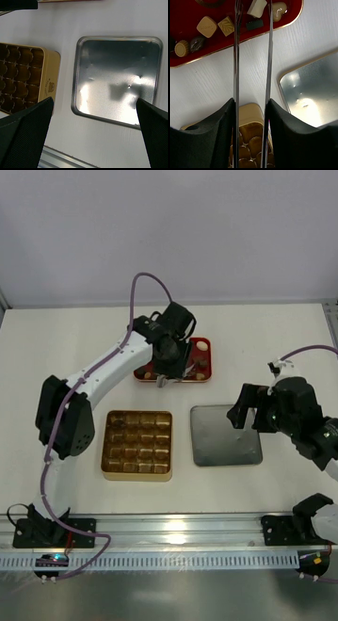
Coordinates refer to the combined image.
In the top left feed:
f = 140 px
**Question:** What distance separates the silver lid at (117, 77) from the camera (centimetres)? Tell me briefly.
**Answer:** The depth of the silver lid at (117, 77) is 29.7 cm.

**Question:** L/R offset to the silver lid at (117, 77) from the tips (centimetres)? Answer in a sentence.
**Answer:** The TCP must translate sideways to align with the silver lid at (117, 77), by 4.7 cm to the right.

